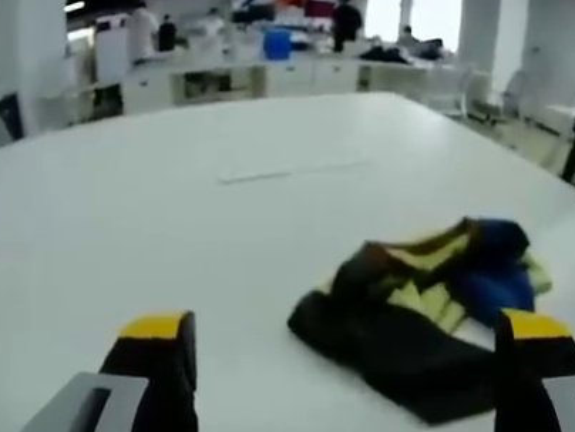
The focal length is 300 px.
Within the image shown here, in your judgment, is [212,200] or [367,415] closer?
[367,415]

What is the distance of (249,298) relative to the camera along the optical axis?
31.1cm

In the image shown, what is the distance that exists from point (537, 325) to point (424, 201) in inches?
16.15

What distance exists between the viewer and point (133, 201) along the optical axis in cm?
47.4

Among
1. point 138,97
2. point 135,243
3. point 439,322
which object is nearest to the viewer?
point 439,322

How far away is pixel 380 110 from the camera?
91.5 cm

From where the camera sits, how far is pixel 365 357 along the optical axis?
0.227 metres

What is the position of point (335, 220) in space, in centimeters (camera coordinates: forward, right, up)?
(42.2, 6.7, -0.6)

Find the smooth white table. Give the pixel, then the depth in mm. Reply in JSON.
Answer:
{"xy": [90, 223], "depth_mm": 423}

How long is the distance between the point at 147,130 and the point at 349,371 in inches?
31.70

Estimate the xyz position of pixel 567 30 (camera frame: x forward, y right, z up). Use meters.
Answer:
(2.237, 3.836, 2.594)

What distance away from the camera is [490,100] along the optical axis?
288.0cm

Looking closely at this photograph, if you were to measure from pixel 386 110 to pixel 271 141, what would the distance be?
0.472m

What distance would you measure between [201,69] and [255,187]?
6.141 ft

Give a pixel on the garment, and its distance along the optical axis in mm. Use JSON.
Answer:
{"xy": [417, 308], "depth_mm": 261}

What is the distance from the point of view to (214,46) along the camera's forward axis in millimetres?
1977

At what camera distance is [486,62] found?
3.119 meters

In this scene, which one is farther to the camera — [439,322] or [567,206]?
[567,206]

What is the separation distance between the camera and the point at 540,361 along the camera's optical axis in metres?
0.057
